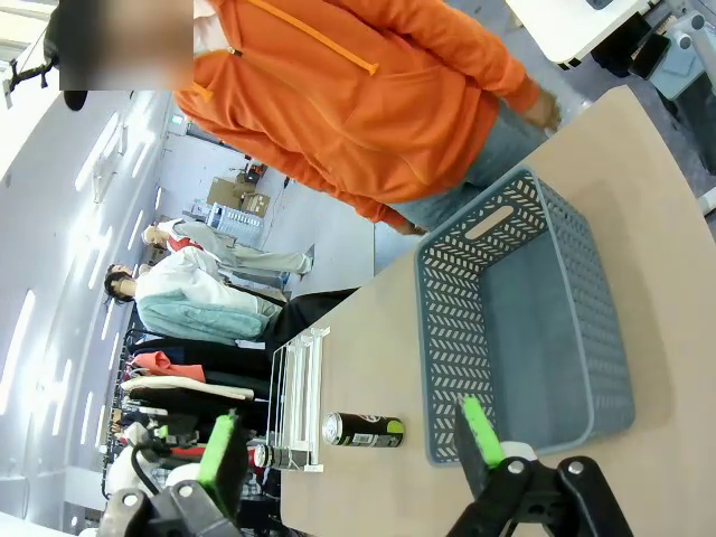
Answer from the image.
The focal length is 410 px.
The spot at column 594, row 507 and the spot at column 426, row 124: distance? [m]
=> 0.606m
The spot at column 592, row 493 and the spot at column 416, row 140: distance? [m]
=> 0.596m
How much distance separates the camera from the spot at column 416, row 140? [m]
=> 0.607m
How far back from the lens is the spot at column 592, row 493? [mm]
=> 77mm
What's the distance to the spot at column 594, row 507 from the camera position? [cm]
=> 7.4cm
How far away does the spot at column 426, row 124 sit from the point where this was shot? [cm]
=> 59.9cm
